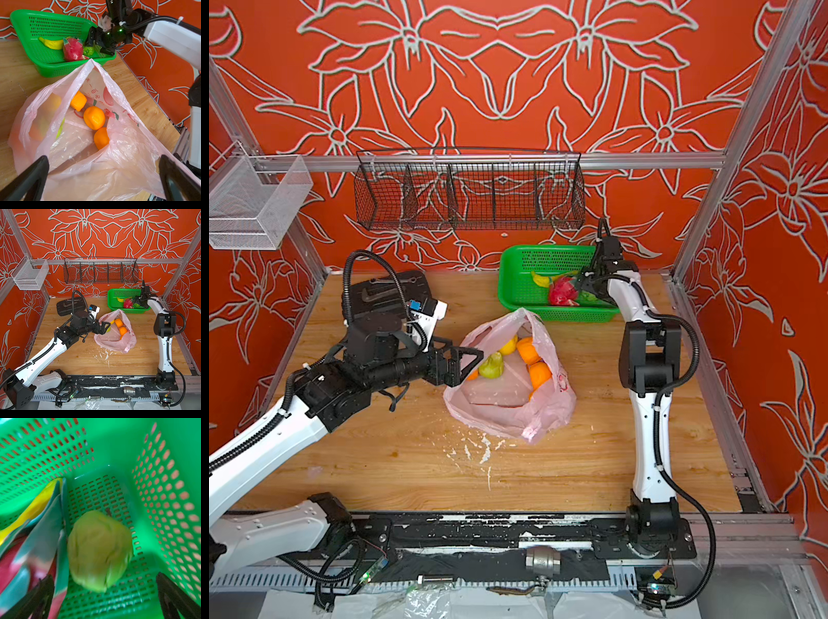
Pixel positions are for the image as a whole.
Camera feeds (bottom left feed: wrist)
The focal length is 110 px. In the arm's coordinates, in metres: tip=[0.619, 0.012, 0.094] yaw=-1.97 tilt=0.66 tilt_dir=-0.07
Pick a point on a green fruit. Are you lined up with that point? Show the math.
Green fruit: at (99, 552)
Spot straight below the gripper: (106, 576)
Gap right in the image ≈ -0.006 m
Gap up in the image ≈ 0.020 m
Image right, in the arm's axes = (cos(yaw), sin(yaw)) = (cos(-1.97), sin(-1.97)) = (-0.389, -0.921)
Image up, in the arm's axes = (-sin(yaw), cos(yaw)) = (0.921, -0.389)
Move = gap right * image right + gap up * image up = -0.006 * (-0.389, -0.921) + 0.020 * (0.921, -0.389) = (0.021, -0.002) m
New position = tip + move = (0.619, 0.012) + (0.021, -0.002) = (0.640, 0.010) m
Length of the move = sqrt(0.021^2 + (-0.002)^2) = 0.021 m
Lined up (within 0.02 m)? 0.021 >= 0.02, so no
